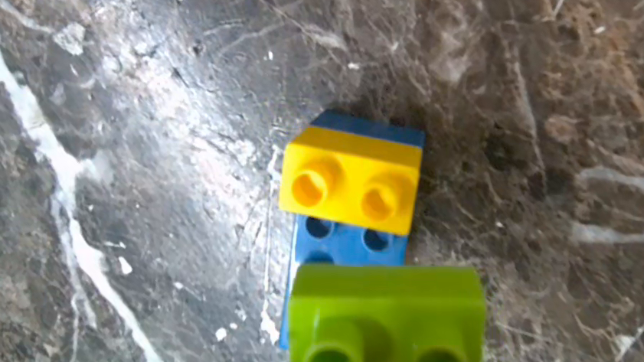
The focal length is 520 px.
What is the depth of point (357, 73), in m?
0.154
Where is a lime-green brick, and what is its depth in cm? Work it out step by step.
Pixel: (384, 327)
Opposite edges: (289, 334), (483, 341)
Apparent size = sqrt((483 - 289)^2 + (341 - 334)^2) = 194 px
Physical size ≈ 3.1 cm
Distance from the camera = focal length * physical size / apparent size = 520 * 3.1 / 194 = 8.3 cm
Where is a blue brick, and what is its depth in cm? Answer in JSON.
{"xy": [328, 241], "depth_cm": 14.0}
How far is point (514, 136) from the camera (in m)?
0.153
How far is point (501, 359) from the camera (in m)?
0.165
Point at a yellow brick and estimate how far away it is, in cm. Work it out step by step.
Pixel: (349, 177)
Opposite edges: (282, 166), (415, 192)
Apparent size = sqrt((415 - 282)^2 + (192 - 166)^2) = 136 px
Physical size ≈ 3.2 cm
Distance from the camera = focal length * physical size / apparent size = 520 * 3.2 / 136 = 12.2 cm
